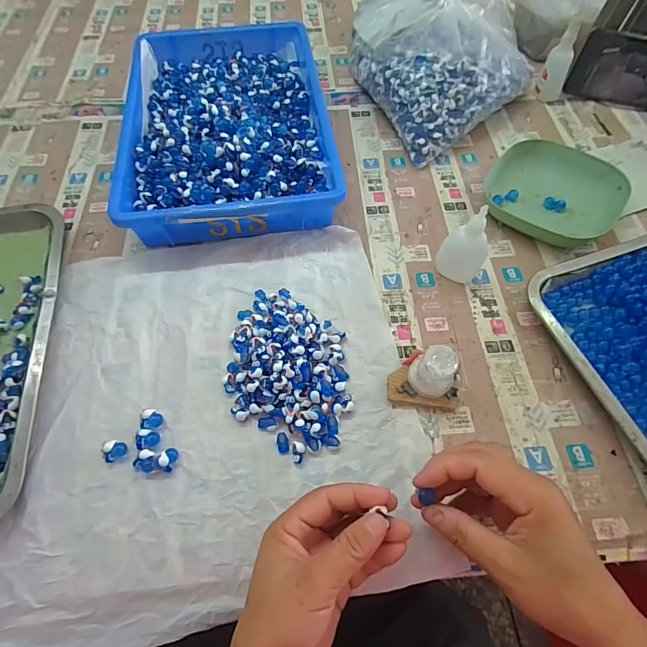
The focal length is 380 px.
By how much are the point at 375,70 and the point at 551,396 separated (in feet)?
1.498

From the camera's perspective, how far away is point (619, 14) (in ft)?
1.630

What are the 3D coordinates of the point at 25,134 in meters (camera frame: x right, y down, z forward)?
(-0.410, -0.261, 0.520)

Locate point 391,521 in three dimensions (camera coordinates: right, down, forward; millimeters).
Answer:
(47, 136, 259)

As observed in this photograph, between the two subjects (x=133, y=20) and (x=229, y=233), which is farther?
(x=133, y=20)

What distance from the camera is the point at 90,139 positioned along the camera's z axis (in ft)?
1.708

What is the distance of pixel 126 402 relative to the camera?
345 mm

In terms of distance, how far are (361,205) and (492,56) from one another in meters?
0.248

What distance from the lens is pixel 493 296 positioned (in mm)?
402

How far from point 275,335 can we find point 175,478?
149 mm

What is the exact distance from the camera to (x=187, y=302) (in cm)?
39.6

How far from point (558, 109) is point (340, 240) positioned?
40.1cm

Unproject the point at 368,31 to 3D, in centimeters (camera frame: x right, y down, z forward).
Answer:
(6.7, -43.6, 56.4)

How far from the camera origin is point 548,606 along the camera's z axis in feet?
0.697

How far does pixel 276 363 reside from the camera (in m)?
0.341

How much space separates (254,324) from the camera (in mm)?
374

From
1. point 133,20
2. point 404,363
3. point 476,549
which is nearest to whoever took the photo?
point 476,549

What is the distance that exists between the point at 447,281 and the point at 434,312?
0.042 metres

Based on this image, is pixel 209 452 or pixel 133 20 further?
pixel 133 20

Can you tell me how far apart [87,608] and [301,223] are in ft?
1.251

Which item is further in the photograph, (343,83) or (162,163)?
(343,83)

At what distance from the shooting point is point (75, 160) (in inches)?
19.85

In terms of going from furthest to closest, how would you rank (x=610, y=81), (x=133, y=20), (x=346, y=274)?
(x=133, y=20)
(x=610, y=81)
(x=346, y=274)
